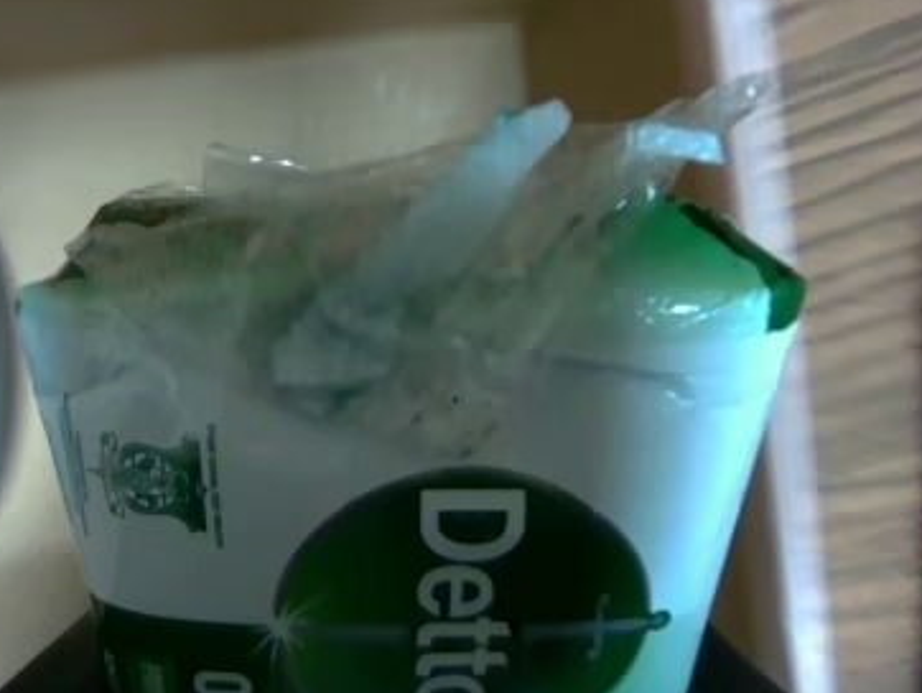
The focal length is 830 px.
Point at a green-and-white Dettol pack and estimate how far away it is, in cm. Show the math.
Position in the image: (406, 368)
Edges: (56, 465), (759, 431)
Size in pixels = sqrt((759 - 56)^2 + (465 - 431)^2) = 704 px
Physical size: about 5.2 cm
Distance from the camera = focal length * physical size / size in pixels = 830 * 5.2 / 704 = 6.1 cm
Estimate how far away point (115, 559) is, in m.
0.063
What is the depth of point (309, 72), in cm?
19.5
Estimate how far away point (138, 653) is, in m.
0.065
